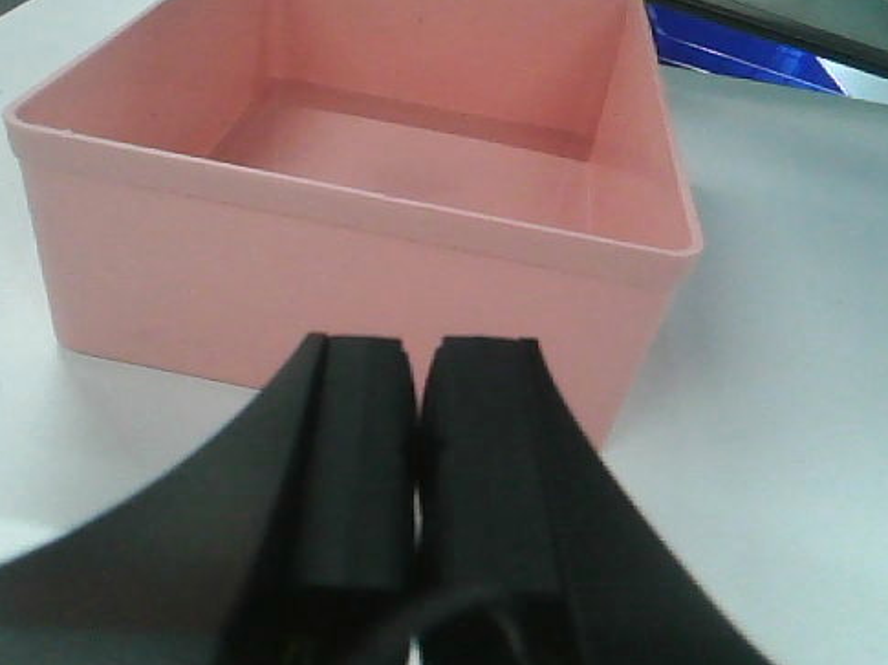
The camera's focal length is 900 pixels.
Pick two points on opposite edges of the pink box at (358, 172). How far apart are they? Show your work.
Real span ≈ 23.0 cm
Endpoints: (9, 108), (700, 235)
Span in pixels = √((700 - 9)² + (235 - 108)²) = 703 px
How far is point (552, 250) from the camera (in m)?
0.30
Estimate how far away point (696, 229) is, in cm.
30.0
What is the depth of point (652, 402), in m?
0.39
